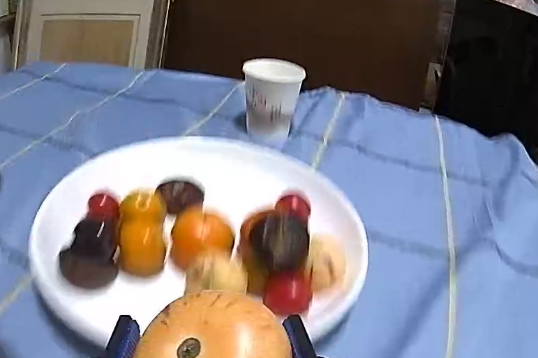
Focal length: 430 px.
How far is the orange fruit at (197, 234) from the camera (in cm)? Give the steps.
Actual size: about 4.3 cm
Endpoints: (171, 243), (228, 225)
Size in the image = sqrt((228 - 171)^2 + (243 - 225)^2) = 60 px
Distance from the camera = focal length * actual size / size in the image = 430 * 4.3 / 60 = 30.8 cm
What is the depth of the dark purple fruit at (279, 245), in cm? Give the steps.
Actual size: about 4.0 cm
Endpoints: (277, 211), (282, 271)
Size in the image = sqrt((282 - 277)^2 + (271 - 211)^2) = 60 px
Distance from the camera = focal length * actual size / size in the image = 430 * 4.0 / 60 = 28.7 cm
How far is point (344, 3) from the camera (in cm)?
110.6
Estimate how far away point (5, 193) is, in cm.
39.7
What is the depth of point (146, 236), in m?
0.302
